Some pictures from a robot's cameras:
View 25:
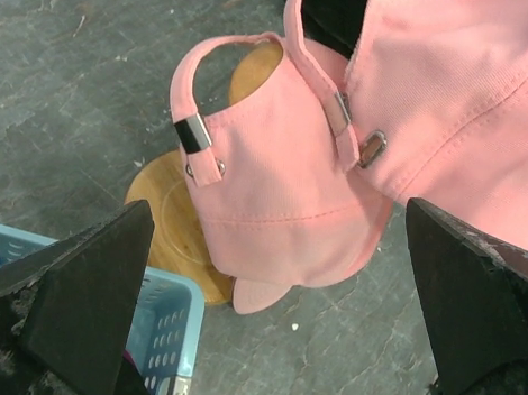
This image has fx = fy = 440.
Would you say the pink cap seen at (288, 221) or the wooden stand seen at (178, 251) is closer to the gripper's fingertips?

the pink cap

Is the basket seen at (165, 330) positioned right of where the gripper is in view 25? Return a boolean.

false

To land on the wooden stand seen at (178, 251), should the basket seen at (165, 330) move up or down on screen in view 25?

up

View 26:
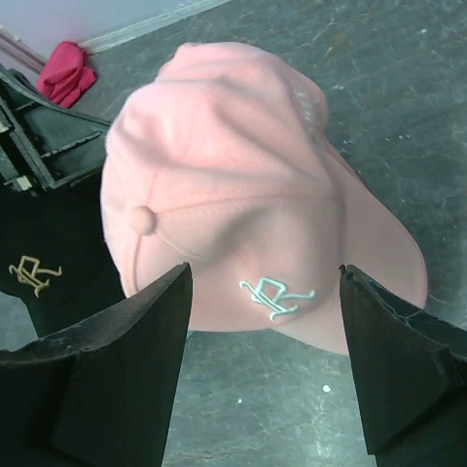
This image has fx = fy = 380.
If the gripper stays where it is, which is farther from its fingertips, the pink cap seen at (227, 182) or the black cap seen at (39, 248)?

the black cap

